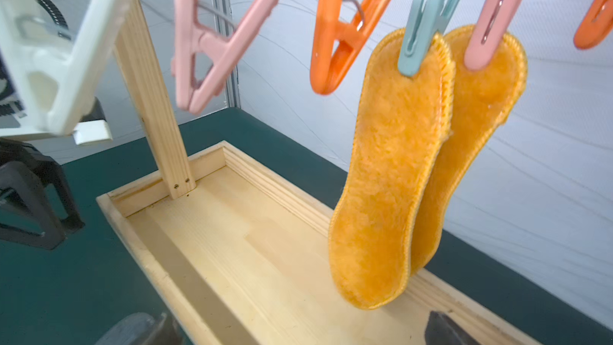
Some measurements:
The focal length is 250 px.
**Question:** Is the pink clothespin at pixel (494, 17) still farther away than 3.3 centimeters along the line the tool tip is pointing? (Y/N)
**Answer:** Y

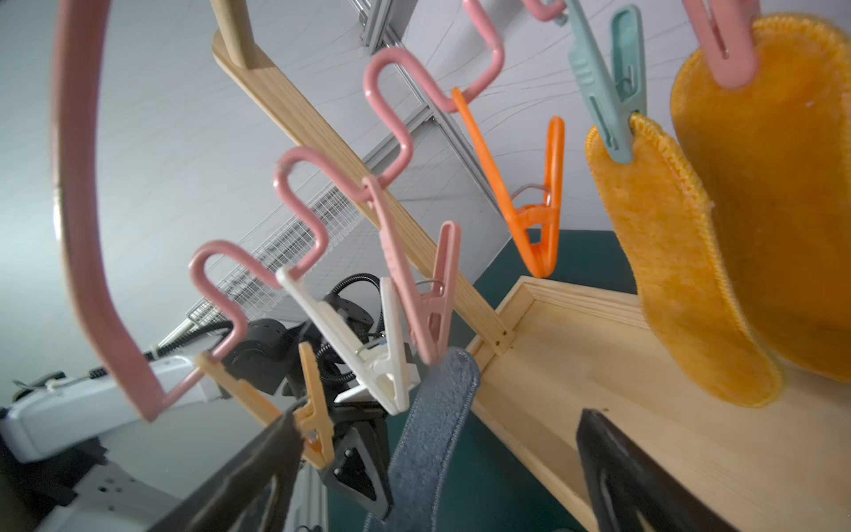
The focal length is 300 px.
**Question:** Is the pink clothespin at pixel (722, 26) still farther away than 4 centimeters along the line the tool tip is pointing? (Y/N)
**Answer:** Y

